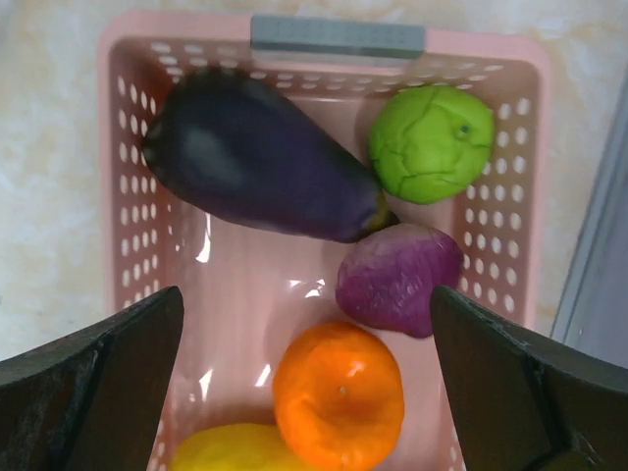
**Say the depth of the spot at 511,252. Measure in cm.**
22.6 centimetres

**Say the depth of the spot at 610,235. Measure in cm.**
31.4 centimetres

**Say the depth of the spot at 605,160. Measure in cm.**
30.5 centimetres

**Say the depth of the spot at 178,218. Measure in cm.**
26.7 centimetres

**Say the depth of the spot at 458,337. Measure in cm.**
11.9 centimetres

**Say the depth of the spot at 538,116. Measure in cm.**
20.6 centimetres

